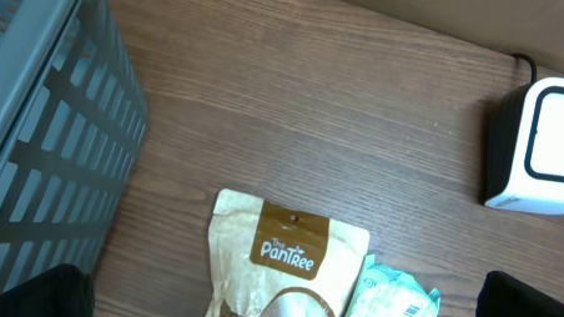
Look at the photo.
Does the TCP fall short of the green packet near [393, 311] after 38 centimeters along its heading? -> No.
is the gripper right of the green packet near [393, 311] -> No.
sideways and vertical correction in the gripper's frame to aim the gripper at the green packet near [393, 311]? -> Right 10.3 centimeters, down 23.0 centimeters.
